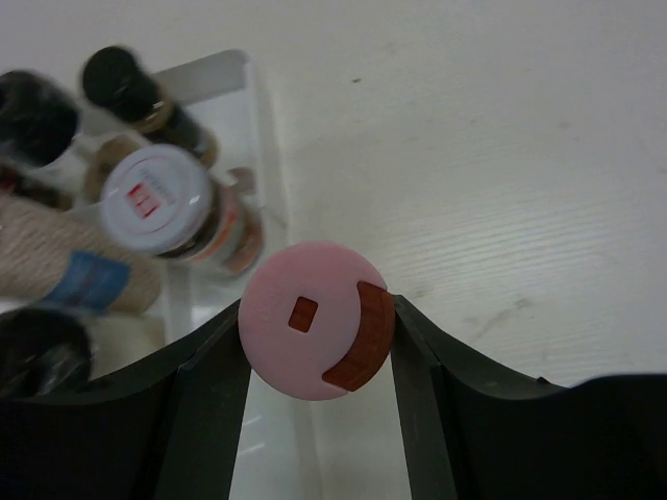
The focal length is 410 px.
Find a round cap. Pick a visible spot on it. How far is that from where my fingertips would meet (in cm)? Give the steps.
Where the fingertips would meet: pixel (321, 306), depth ≈ 14.9 cm
Round cap: pixel (158, 192), depth ≈ 22.1 cm
Forward = object depth - fingertip depth = 22.1 - 14.9 = 7.2 cm
Right of the fingertips ≈ -9.1 cm
Down from the fingertips ≈ -5.3 cm
Total distance = √(forward² + right² + down²) = √(7.2² + (-9.1)² + (-5.3)²) = 12.8 cm
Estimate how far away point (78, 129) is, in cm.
26.3
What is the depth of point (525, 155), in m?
0.286
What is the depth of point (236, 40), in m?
0.365
